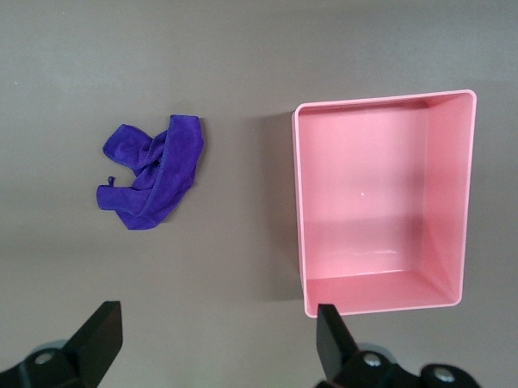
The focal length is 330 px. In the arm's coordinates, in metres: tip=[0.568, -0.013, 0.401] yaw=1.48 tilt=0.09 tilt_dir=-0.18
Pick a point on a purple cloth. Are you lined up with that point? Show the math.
Purple cloth: at (163, 161)
Spot straight below the gripper: (237, 175)
Error right in the picture ~ -0.113 m
Error up in the picture ~ 0.030 m
Picture right, in the arm's axes = (cos(yaw), sin(yaw)) = (cos(1.48), sin(1.48)) = (0.091, 0.996)
Picture up, in the arm's axes = (-sin(yaw), cos(yaw)) = (-0.996, 0.091)
Move = error right * picture right + error up * picture up = -0.113 * (0.091, 0.996) + 0.030 * (-0.996, 0.091) = (-0.040, -0.110) m
New position = tip + move = (0.568, -0.013) + (-0.040, -0.110) = (0.528, -0.123) m
Distance to move = sqrt((-0.040)**2 + (-0.110)**2) = 0.117 m
Lined up (within 0.02 m)? 0.117 >= 0.02, so no
